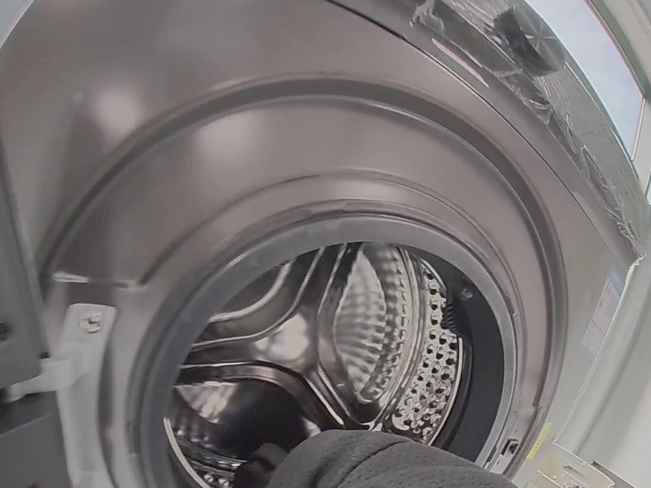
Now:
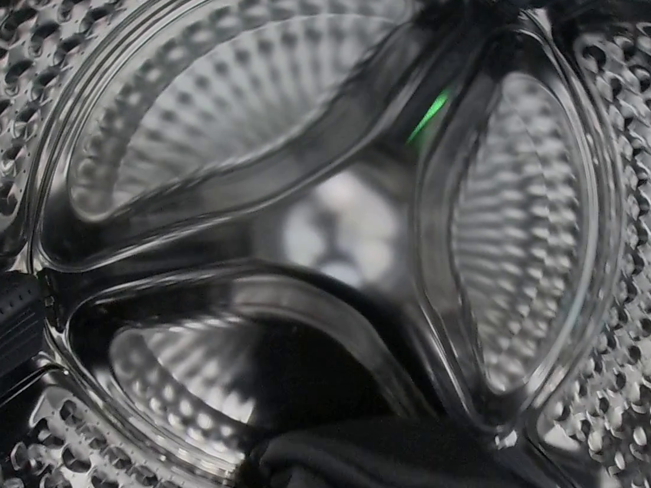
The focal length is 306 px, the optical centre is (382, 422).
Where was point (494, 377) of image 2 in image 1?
[363, 397]
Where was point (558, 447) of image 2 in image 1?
[400, 429]
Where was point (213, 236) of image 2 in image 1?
[226, 345]
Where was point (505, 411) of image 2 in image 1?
[371, 413]
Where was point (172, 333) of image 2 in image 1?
[200, 388]
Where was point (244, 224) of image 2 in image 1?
[240, 341]
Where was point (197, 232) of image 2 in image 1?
[218, 343]
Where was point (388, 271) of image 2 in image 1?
[303, 357]
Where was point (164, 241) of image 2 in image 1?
[200, 346]
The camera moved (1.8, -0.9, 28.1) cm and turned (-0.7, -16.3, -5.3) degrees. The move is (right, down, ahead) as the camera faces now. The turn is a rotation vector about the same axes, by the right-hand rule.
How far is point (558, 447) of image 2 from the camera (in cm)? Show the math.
In image 1: (400, 429)
Lens distortion: too large to triangulate
Depth ~ 28.3 cm
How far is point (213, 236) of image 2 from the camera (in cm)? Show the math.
In image 1: (226, 345)
Lens distortion: too large to triangulate
Depth ~ 16.2 cm
